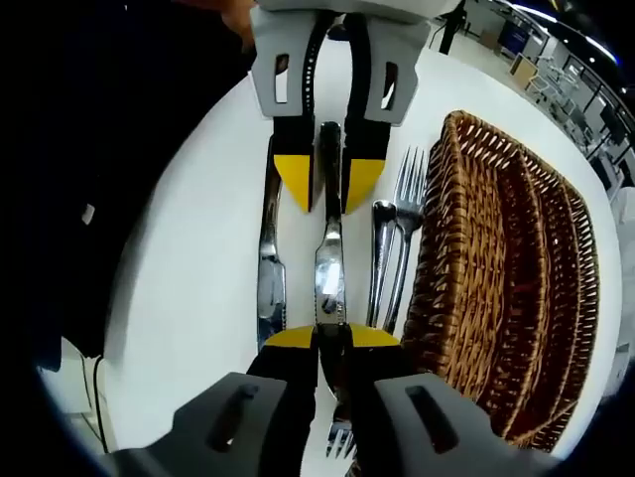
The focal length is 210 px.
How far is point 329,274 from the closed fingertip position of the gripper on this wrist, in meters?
0.031

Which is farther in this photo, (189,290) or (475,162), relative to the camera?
(475,162)

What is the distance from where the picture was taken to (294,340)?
0.085 metres

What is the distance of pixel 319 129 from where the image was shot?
18.1 centimetres

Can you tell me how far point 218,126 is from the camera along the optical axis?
18.9cm

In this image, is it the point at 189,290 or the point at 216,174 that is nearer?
the point at 189,290

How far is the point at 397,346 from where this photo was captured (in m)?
0.076

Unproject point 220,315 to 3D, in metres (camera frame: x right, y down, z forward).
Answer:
(-0.075, 0.057, 0.121)

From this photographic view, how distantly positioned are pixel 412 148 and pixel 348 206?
0.096 metres

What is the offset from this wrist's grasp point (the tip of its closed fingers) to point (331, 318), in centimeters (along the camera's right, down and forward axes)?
(-1.0, -0.2, -0.5)

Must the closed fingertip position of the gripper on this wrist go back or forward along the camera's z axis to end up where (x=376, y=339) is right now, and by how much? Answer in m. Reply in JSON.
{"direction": "back", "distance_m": 0.044}

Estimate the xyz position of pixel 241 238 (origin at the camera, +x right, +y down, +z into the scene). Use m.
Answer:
(-0.064, 0.005, 0.142)

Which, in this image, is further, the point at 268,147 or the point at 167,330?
the point at 268,147

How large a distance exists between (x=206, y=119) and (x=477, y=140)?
11.70 inches

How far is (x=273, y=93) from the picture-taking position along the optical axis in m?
0.084

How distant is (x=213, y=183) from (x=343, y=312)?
0.489ft

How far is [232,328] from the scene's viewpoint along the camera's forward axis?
0.118 metres

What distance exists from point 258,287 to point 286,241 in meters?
0.037

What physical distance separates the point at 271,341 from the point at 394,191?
0.437 feet

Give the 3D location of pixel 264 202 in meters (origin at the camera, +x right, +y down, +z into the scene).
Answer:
(-0.050, -0.023, 0.152)

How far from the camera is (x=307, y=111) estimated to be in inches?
3.64

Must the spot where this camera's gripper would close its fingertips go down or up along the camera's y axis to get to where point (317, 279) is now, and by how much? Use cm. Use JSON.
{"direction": "up", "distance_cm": 2.5}

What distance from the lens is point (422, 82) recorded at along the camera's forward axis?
0.229 metres

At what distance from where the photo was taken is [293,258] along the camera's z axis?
0.137 meters

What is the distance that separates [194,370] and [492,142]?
1.027 ft
